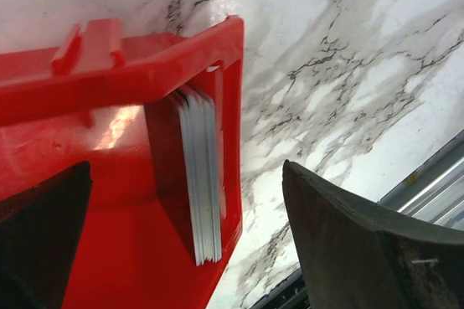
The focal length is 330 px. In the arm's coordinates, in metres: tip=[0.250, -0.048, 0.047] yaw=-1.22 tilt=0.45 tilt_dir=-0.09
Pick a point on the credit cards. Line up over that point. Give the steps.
Credit cards: at (203, 176)
Spot straight below the gripper: (185, 171)
Offset right in the picture ≈ 0.005 m
Offset up in the picture ≈ 0.008 m
Picture right, in the arm's axes = (cos(yaw), sin(yaw)) = (cos(-1.22), sin(-1.22)) = (0.344, -0.939)
Picture up, in the arm's axes = (-sin(yaw), cos(yaw)) = (0.939, 0.344)
Move = offset right × picture right + offset up × picture up = 0.005 × (0.344, -0.939) + 0.008 × (0.939, 0.344) = (0.009, -0.002) m
New position = tip + move = (0.250, -0.048) + (0.009, -0.002) = (0.259, -0.050) m
Length of the move = √(0.009² + (-0.002)²) = 0.009 m
Lined up already (within 0.02 m)? 0.009 < 0.02, so yes
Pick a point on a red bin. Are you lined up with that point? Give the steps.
Red bin: at (95, 67)
Spot straight below the gripper: (185, 171)
Offset right in the picture ≈ -0.027 m
Offset up in the picture ≈ 0.061 m
Picture right, in the arm's axes = (cos(yaw), sin(yaw)) = (cos(-1.22), sin(-1.22)) = (0.344, -0.939)
Picture up, in the arm's axes = (-sin(yaw), cos(yaw)) = (0.939, 0.344)
Move = offset right × picture right + offset up × picture up = -0.027 × (0.344, -0.939) + 0.061 × (0.939, 0.344) = (0.048, 0.046) m
New position = tip + move = (0.250, -0.048) + (0.048, 0.046) = (0.298, -0.002) m
Length of the move = √(0.048² + 0.046²) = 0.066 m
Lined up (within 0.02 m)? 0.066 ≥ 0.02, so no
